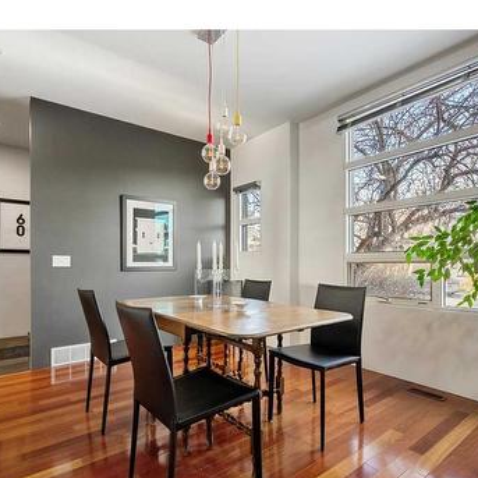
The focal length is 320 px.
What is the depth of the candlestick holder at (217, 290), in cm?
231.2
